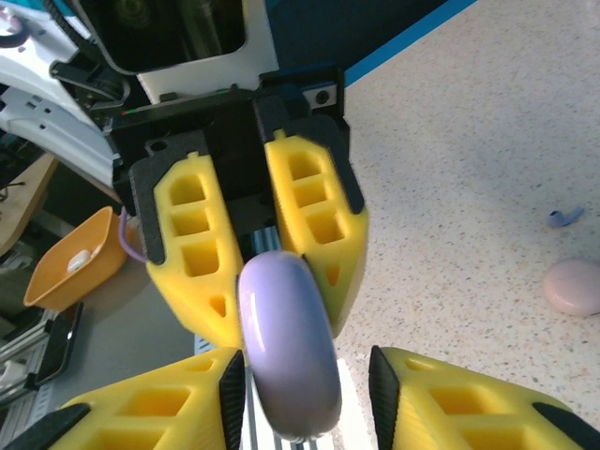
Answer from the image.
Prompt: Tell me if the pale pink round case at (572, 286) is beyond 50 centimetres from the camera. Return JSON.
Response: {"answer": false}

Prompt: Measured from the camera, is the spot at (398, 218) farther than the spot at (315, 104)? Return JSON.
Response: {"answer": true}

Prompt: What's the range from the camera to the spot at (310, 150) in cm? Return JSON.
Response: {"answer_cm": 12.0}

Prompt: The spot at (253, 426) — depth in cm? Return JSON.
Response: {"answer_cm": 39.7}

